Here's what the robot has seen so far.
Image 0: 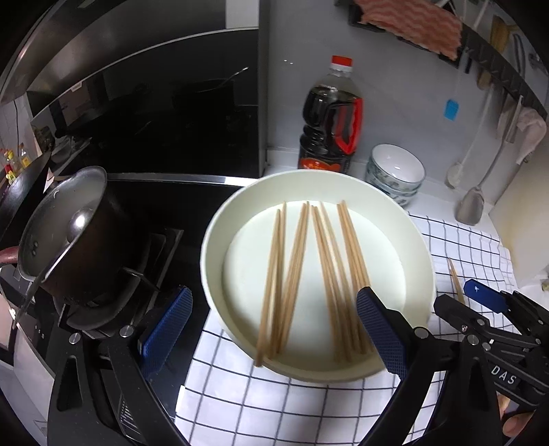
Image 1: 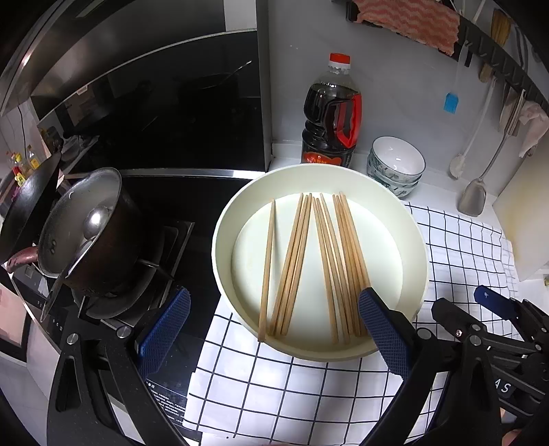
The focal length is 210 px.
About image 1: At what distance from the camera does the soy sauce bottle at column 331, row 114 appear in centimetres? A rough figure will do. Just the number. 28
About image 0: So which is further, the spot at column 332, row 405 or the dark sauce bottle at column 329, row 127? dark sauce bottle at column 329, row 127
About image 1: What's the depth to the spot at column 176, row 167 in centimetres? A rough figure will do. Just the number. 44
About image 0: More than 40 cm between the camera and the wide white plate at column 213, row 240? no
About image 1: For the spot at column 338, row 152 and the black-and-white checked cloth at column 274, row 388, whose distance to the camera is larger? spot at column 338, row 152
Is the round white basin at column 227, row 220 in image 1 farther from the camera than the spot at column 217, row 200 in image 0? no
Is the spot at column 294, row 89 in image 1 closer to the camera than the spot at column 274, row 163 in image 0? yes
